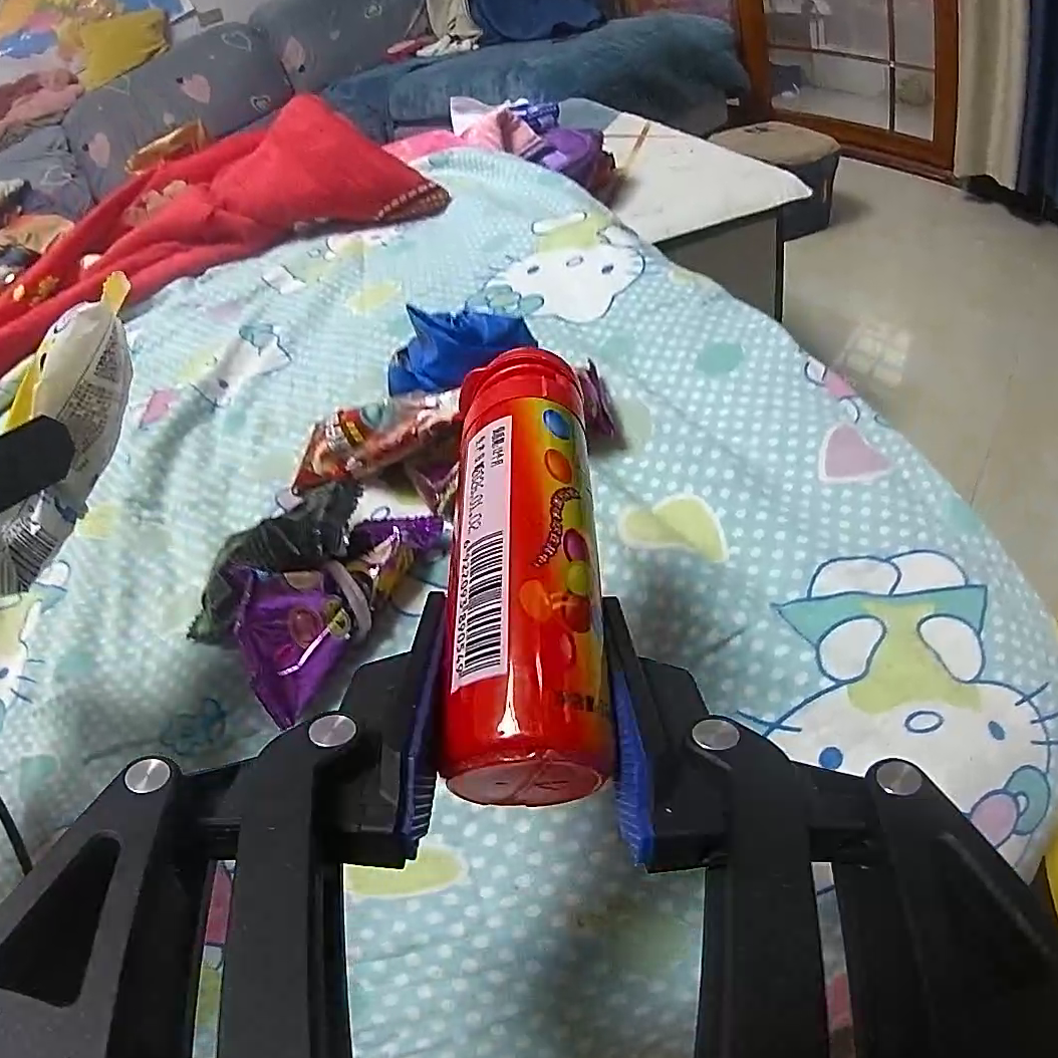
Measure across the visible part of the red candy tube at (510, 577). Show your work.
Physical size ≈ 2.6 cm
Edges: (448, 577), (598, 577)
Size in pixels = 598 - 448 = 150 px
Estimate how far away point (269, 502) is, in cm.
24.3
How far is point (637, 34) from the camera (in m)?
1.515
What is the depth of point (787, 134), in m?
1.299
